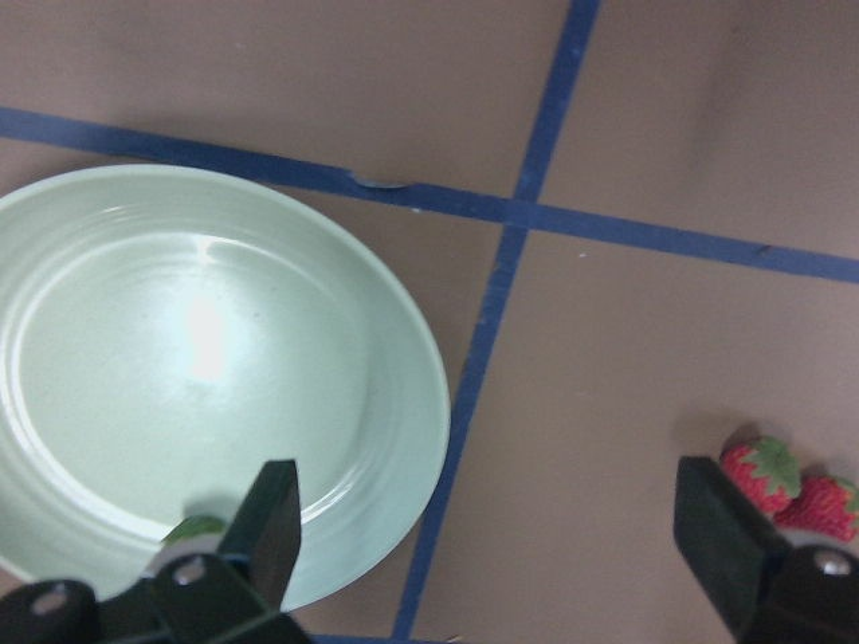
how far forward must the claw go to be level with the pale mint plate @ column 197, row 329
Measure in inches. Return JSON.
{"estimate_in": 3}

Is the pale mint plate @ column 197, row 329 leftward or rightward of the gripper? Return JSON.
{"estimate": "left"}

